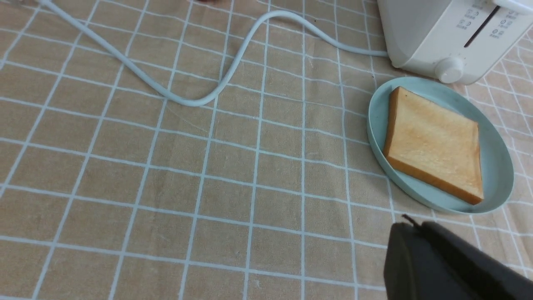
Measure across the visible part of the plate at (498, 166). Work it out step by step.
Actual size ≈ 18.5 cm
Edge pixels: (374, 91), (502, 204)
Apparent size = √((502 - 374)² + (204 - 91)²) = 171 px
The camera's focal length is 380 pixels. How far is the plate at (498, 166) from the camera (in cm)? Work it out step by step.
Distance from the camera = focal length × actual size / apparent size = 380 × 18.5 / 171 = 41.1 cm
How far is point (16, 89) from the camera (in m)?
0.316
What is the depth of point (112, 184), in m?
0.303
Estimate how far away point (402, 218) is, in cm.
38.0
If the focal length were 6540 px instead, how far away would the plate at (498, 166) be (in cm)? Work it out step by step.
Distance from the camera = focal length × actual size / apparent size = 6540 × 18.5 / 171 = 707.5 cm
